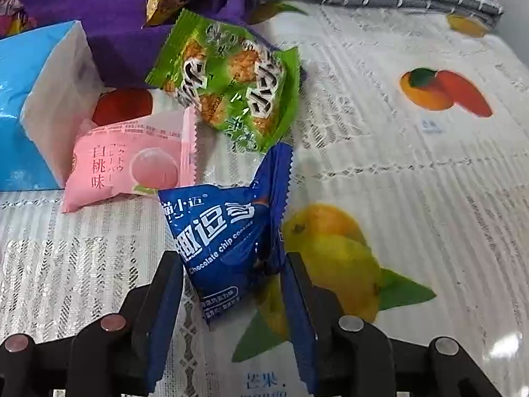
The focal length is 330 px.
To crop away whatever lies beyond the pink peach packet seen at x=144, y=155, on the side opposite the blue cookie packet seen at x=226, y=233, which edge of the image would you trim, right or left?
left
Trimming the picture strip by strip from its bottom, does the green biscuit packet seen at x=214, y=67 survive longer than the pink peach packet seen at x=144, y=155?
yes
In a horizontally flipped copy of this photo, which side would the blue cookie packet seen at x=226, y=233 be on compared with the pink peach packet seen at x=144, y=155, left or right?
left
